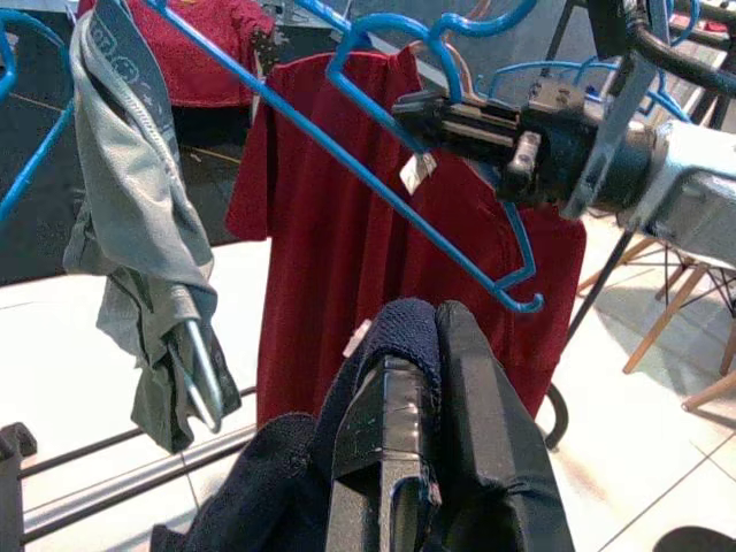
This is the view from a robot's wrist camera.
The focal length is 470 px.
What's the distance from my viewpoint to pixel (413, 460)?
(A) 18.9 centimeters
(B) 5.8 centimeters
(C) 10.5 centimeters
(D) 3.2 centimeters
(B)
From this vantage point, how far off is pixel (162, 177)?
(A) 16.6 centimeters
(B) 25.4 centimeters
(B)
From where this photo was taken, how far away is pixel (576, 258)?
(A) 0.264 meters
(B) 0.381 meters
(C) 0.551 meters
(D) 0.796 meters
(B)
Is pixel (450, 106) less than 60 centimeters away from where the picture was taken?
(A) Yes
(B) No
(A)
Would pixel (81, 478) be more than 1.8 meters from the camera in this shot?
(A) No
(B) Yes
(A)
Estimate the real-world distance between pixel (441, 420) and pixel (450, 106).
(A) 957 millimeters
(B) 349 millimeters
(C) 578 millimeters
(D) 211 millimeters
(D)
